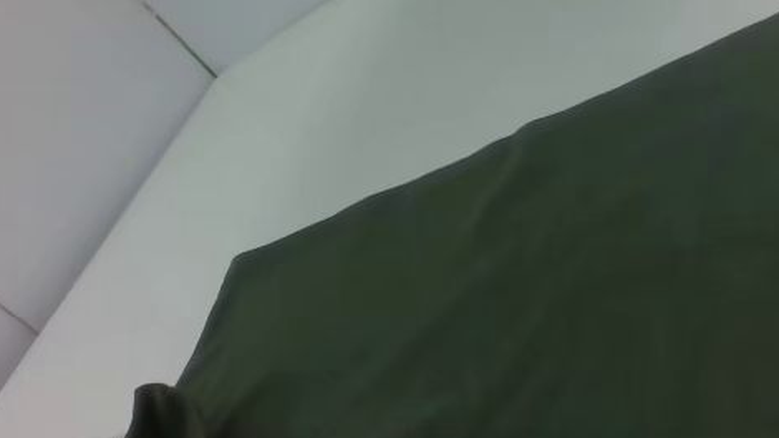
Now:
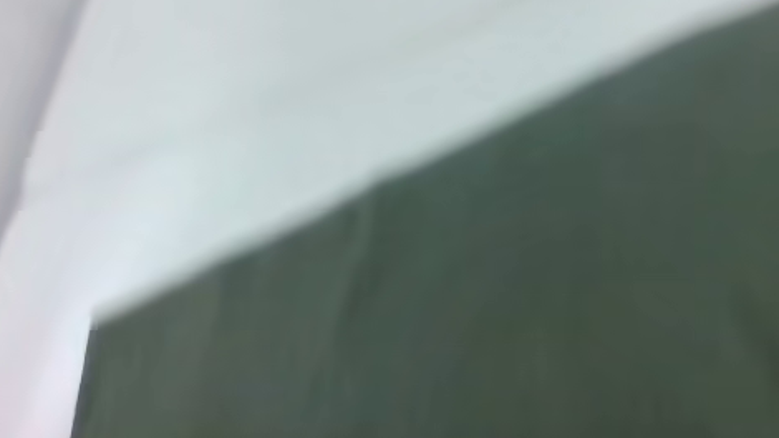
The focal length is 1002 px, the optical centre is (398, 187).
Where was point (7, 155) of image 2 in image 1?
out of view
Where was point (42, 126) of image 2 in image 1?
out of view
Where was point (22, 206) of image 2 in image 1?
out of view
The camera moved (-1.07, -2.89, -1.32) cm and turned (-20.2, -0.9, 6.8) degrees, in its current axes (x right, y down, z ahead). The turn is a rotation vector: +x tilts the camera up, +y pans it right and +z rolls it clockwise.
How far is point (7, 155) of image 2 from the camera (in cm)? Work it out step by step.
Same point in image 1: out of view, so can't triangulate
Depth by eye: about 97.0 cm
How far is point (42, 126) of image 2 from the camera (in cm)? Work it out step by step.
Same point in image 1: out of view, so can't triangulate
Depth by eye: about 95.8 cm
